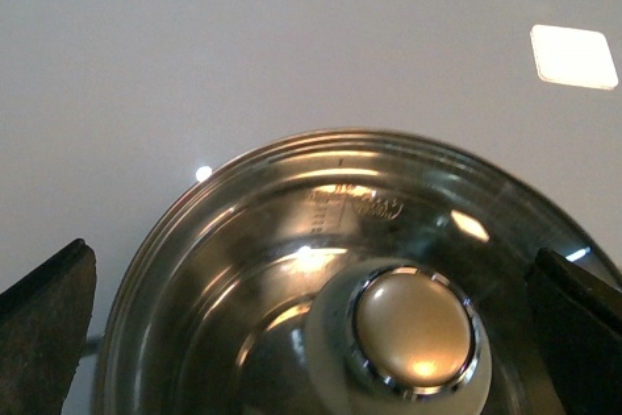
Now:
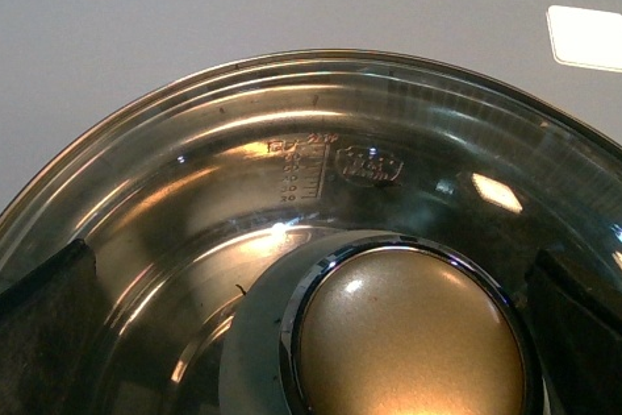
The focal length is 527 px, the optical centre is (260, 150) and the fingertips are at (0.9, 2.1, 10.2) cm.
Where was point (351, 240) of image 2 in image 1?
[377, 266]
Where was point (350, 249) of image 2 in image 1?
[377, 271]
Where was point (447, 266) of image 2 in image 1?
[431, 281]
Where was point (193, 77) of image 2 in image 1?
[258, 149]
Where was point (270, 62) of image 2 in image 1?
[309, 137]
